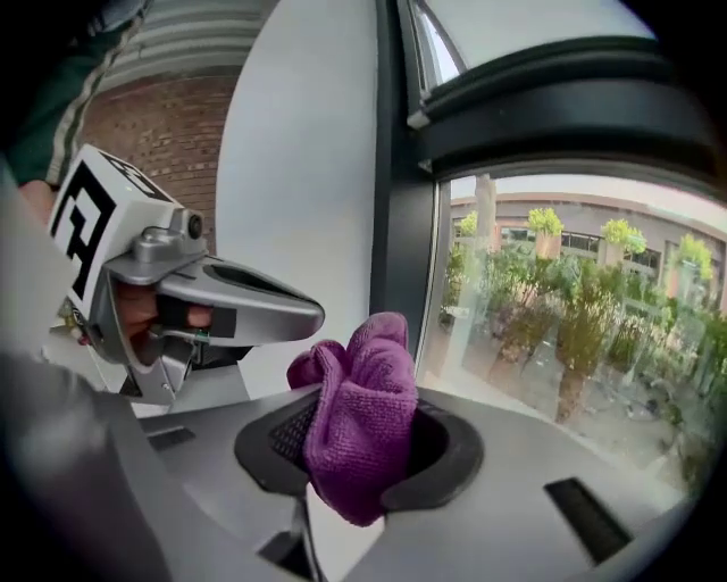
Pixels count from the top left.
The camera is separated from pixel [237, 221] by 19.9 cm.
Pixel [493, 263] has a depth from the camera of 24.1 cm.
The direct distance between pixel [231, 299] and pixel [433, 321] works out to 36.5 cm.
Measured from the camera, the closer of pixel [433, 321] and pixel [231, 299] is pixel [231, 299].
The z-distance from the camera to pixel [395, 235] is 26.8 cm.
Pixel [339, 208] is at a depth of 25.8 cm.
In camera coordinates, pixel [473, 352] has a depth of 29.1 cm.
